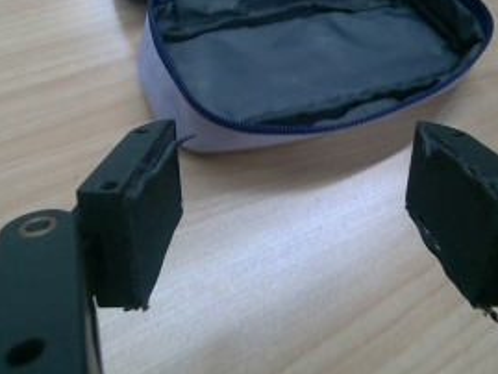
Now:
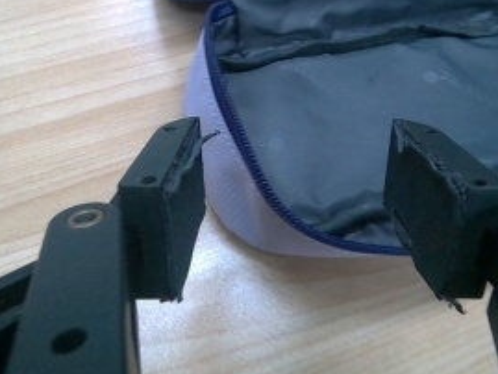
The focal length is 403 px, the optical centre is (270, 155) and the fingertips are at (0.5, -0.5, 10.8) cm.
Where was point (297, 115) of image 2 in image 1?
[222, 67]
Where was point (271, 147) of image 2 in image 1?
[202, 86]
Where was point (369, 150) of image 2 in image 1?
[276, 88]
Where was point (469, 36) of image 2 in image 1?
[351, 10]
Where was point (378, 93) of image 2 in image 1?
[284, 52]
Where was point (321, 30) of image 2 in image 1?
[238, 10]
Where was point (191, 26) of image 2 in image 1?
[141, 14]
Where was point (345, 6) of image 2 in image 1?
out of view
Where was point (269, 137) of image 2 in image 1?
[201, 81]
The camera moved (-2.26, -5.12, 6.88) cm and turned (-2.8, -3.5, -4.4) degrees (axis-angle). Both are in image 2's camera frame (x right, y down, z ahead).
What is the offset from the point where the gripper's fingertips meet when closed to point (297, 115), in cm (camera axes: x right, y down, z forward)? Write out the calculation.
Match in image 1: (222, 67)
Lens distortion: small
Without the rotation = (222, 67) rotated by (2.8, 3.5, 4.4) degrees = (254, 44)
Disparity in y = 44 − 115 = -71 px
Pixels from centre = 44 − 155 = -111 px
Depth = (focal length × move down − pixels from centre × move ahead) ÷ disparity = (403 × (-5.12) − (-111) × 6.88) ÷ (-71) = (-2063.36 − (-763.68)) ÷ (-71) = -1299.68 ÷ (-71) = 18.3 cm
Right of the camera = (x − centre x) × depth ÷ focal length = (297 − 270) × 18.3 ÷ 403 = 1.2 cm
Down from the camera = (y − centre y) × depth ÷ focal length = (115 − 155) × 18.3 ÷ 403 = -1.8 cm
From the fingertips = (right, down, depth) − fingertips = (1.2, -1.8, 18.3) − (0.5, -0.5, 10.8) = (0.7, -1.3, 7.5) cm
Is that point where the fingertips would close? no
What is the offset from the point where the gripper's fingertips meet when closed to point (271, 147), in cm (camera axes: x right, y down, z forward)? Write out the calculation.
Match in image 1: (202, 86)
Lens distortion: small
Without the rotation = (202, 86) rotated by (2.8, 3.5, 4.4) degrees = (233, 62)
Disparity in y = 62 − 147 = -85 px
Pixels from centre = 62 − 155 = -93 px
Depth = (focal length × move down − pixels from centre × move ahead) ÷ disparity = (403 × (-5.12) − (-93) × 6.88) ÷ (-85) = (-2063.36 − (-639.84)) ÷ (-85) = -1423.52 ÷ (-85) = 16.7 cm
Right of the camera = (x − centre x) × depth ÷ focal length = (271 − 270) × 16.7 ÷ 403 = 0.0 cm
Down from the camera = (y − centre y) × depth ÷ focal length = (147 − 155) × 16.7 ÷ 403 = -0.3 cm
From the fingertips = (right, down, depth) − fingertips = (0.0, -0.3, 16.7) − (0.5, -0.5, 10.8) = (-0.5, 0.2, 5.9) cm
Is that point where the fingertips would close? no
